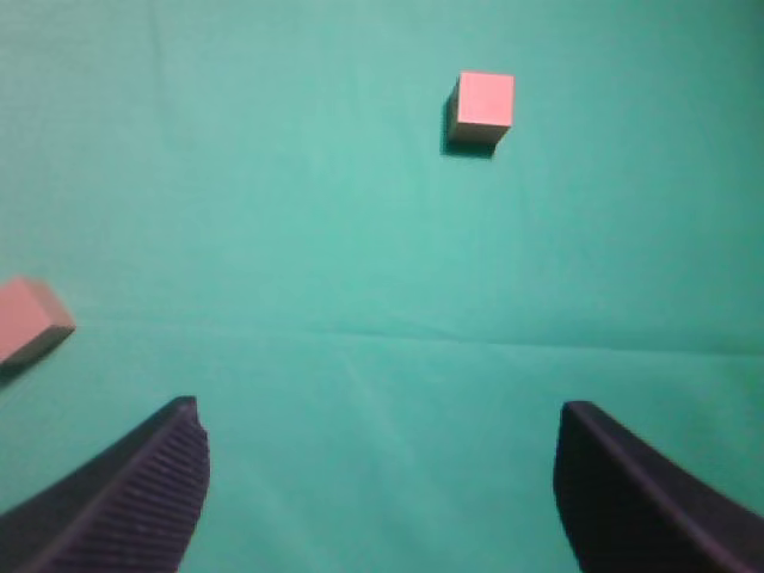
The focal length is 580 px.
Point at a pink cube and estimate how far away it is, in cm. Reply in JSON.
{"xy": [36, 321], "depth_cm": 29.0}
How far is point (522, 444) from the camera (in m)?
0.33
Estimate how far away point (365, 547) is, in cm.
31.4
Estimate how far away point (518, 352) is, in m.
0.34
